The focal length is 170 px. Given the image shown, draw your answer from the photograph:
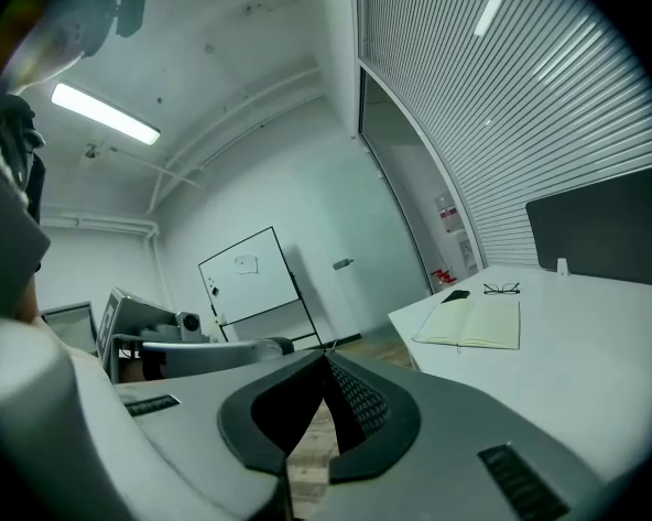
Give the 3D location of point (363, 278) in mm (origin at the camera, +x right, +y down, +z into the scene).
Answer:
(401, 186, 1724)

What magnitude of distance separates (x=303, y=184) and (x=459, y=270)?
207.0 cm

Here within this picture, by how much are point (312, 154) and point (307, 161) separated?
0.098 meters

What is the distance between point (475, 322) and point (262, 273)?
185.0 centimetres

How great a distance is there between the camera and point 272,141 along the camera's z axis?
2057 mm

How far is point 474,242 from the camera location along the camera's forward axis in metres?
0.712

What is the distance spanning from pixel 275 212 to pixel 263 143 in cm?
110.9

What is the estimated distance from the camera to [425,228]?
1.838 metres

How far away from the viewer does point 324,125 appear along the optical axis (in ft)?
6.453

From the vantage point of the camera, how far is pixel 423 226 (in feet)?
6.043

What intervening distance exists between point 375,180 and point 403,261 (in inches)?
36.55

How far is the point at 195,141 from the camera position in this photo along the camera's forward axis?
169.4 cm

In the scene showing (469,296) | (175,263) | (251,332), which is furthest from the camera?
(175,263)

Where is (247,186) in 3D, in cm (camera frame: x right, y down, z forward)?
(-110.6, -104.2, 211.3)

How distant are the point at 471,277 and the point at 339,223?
132.5 cm

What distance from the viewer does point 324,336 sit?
205.0cm

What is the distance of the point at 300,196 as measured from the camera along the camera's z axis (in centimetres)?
203.2

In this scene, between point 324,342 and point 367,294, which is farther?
point 324,342

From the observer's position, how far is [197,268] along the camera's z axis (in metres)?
2.245

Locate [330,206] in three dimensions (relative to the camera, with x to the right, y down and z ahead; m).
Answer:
(0.053, -0.585, 1.753)

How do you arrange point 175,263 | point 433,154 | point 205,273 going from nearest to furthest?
point 433,154 → point 205,273 → point 175,263

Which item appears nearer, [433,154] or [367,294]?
[433,154]

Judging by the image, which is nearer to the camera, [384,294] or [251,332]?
[384,294]
